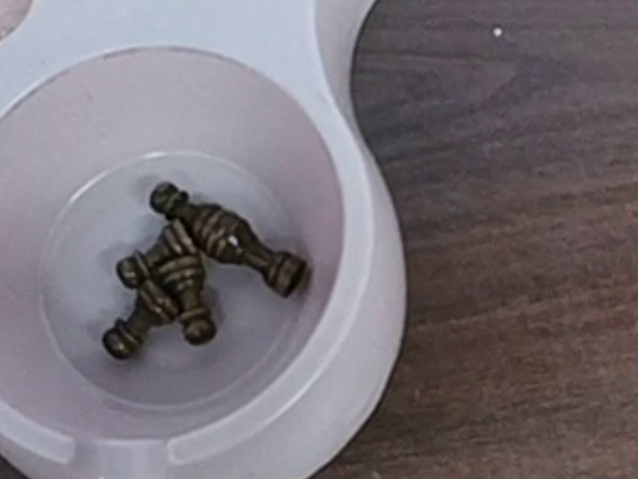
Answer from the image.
Operator: Can you tell how far point <59, 441> is from the camera (centimeters)? Format: JSON
Robot: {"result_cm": 18}
Operator: Can you estimate how far point <5, 303> is from point <59, 441> (centimeters)? Format: JSON
Robot: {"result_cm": 6}
Operator: Point <398, 123> or point <5, 303>: which one is nearer the camera? Format: JSON
Robot: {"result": "point <5, 303>"}
Operator: Where along the depth axis is point <218, 114>, counting from the camera (centimeters)? Format: JSON
Robot: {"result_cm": 24}
Operator: Work out how far point <269, 422> is from the camera's viewpoint. (Unit: centimeters) Format: JSON
Robot: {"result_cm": 18}
